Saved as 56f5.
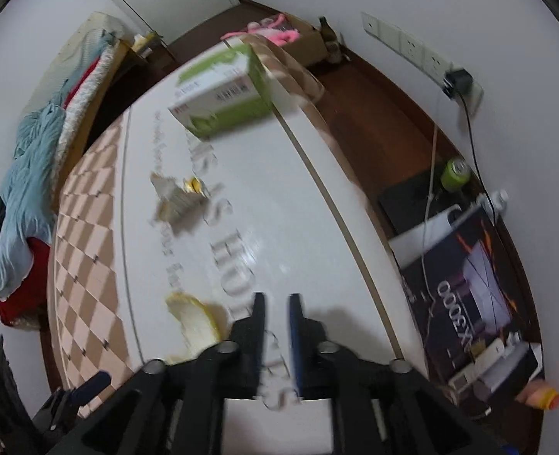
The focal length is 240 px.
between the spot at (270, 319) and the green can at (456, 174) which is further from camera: Comparing the spot at (270, 319) with the green can at (456, 174), the object at greater depth is the green can at (456, 174).
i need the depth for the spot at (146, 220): Along the camera's viewing axis, the spot at (146, 220) is 0.25 m out.
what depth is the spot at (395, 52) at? Judging by eye, the spot at (395, 52) is 0.51 m from the camera.
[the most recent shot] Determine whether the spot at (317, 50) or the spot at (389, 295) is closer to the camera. Checking the spot at (317, 50) against the spot at (389, 295), the one with less depth is the spot at (389, 295).
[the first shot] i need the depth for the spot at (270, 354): The photo places the spot at (270, 354) at a depth of 0.16 m.
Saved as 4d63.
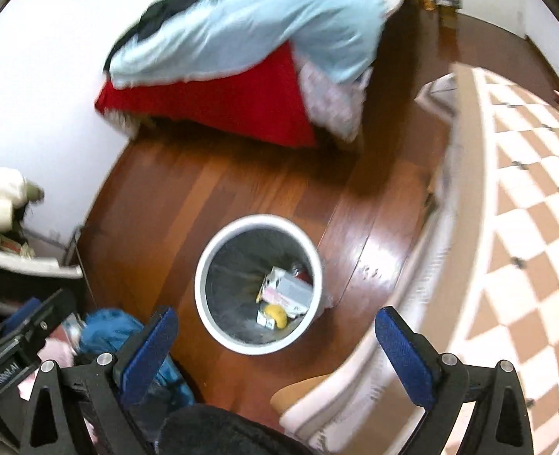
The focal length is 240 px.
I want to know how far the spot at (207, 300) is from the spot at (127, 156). The segment joining the spot at (207, 300) and the spot at (127, 156) has a length of 1.57 m.
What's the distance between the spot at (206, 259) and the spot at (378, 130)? Going straight from the spot at (206, 259) to the spot at (378, 130) covers 0.74 m.
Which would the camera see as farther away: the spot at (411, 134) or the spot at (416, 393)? Of the two, the spot at (411, 134) and the spot at (416, 393), the farther is the spot at (411, 134).
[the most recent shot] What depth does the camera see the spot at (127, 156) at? The camera is separated from the spot at (127, 156) by 1.48 m.
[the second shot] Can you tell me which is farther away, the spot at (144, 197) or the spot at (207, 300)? For the spot at (144, 197) versus the spot at (207, 300), the deeper object is the spot at (144, 197).
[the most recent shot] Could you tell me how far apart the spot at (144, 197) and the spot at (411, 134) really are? The direct distance between the spot at (144, 197) and the spot at (411, 134) works out to 1.31 m.
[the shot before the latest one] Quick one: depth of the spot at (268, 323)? Seen from the camera, the spot at (268, 323) lies at a depth of 0.17 m.
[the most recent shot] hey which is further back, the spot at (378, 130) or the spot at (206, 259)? Of the two, the spot at (378, 130) and the spot at (206, 259), the farther is the spot at (378, 130).
